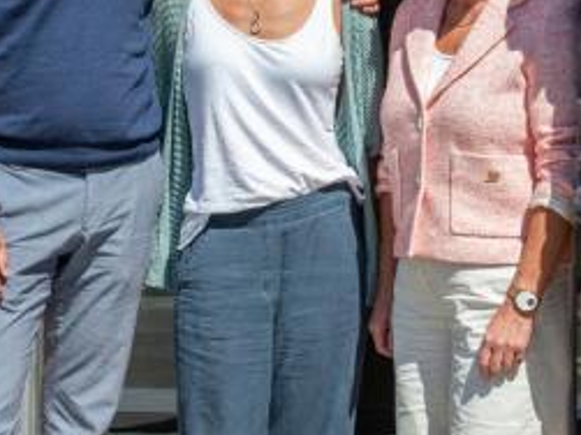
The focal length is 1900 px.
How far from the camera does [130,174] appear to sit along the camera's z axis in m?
4.05

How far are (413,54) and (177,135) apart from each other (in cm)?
54

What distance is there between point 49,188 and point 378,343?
2.53 feet

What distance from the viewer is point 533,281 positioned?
3654 millimetres

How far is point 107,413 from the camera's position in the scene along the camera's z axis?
4.14 metres

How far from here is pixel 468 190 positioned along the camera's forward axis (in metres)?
3.72

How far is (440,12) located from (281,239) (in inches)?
22.5

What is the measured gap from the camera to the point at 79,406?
4109mm

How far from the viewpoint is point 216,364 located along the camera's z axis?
3.97 meters

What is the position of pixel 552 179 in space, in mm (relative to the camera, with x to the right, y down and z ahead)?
(501, -73, 3631)

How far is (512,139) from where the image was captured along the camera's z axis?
3.68m

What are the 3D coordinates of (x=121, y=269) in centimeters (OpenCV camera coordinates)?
(-36, 11, 409)

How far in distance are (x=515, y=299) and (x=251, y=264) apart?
23.4 inches

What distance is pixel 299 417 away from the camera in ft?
13.2

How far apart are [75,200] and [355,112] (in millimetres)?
616

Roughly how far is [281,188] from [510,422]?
0.67 meters

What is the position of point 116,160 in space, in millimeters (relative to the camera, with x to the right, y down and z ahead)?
(-366, -120, 4031)

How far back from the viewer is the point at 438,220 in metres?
3.73
